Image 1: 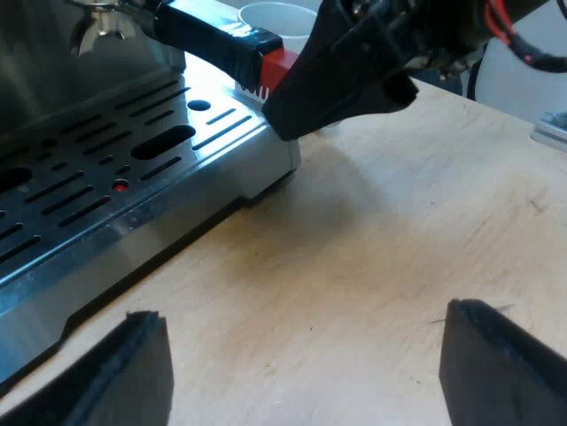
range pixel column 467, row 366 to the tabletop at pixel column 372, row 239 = 32 cm
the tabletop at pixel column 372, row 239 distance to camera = 42 cm
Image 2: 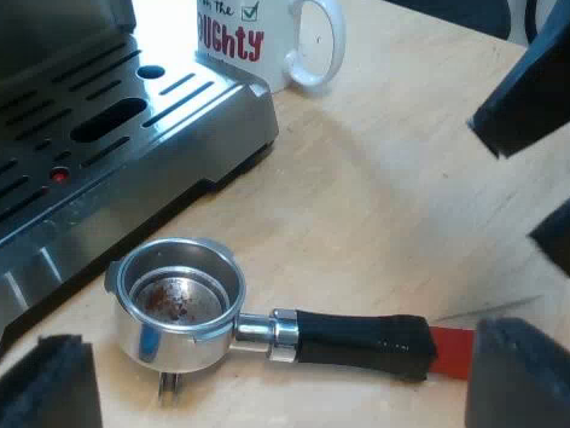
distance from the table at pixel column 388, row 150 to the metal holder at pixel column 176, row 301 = 24 cm
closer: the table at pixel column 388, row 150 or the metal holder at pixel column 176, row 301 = the metal holder
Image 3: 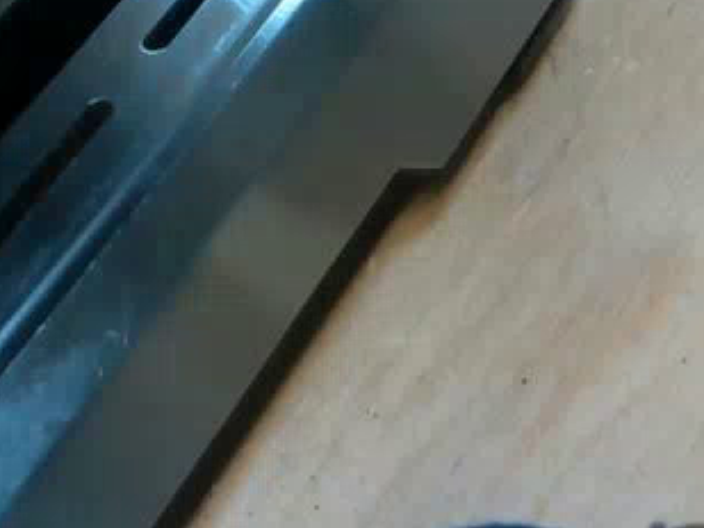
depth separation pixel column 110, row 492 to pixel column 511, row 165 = 5 cm
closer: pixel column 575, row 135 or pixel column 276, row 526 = pixel column 276, row 526
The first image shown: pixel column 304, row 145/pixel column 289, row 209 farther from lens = pixel column 304, row 145
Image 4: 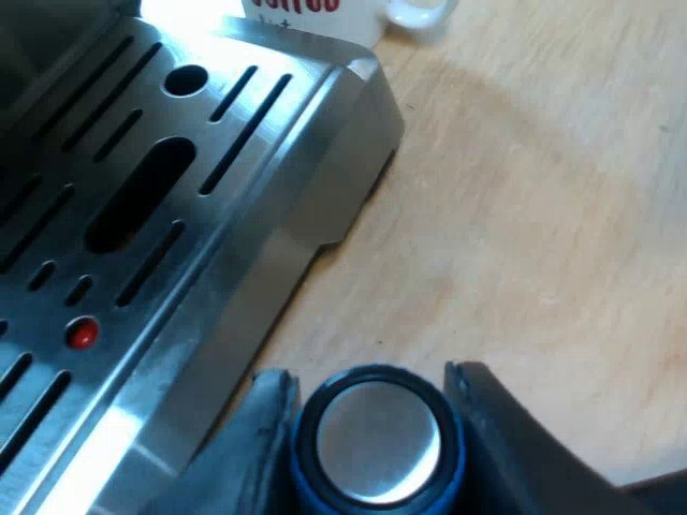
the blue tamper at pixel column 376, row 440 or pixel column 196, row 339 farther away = pixel column 196, row 339
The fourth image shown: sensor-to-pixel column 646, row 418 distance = 23 cm
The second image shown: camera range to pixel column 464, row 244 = 46 cm
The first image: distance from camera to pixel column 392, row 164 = 50 cm
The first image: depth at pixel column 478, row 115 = 59 cm
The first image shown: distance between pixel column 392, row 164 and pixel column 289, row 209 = 13 cm
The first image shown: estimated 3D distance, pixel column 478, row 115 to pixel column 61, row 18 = 43 cm
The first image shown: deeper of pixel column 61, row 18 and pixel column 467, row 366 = pixel column 61, row 18
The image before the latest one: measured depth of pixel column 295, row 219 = 23 cm
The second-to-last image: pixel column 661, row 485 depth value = 22 cm
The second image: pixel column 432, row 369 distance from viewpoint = 38 cm
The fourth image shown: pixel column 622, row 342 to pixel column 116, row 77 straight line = 23 cm
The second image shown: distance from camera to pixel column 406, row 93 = 59 cm
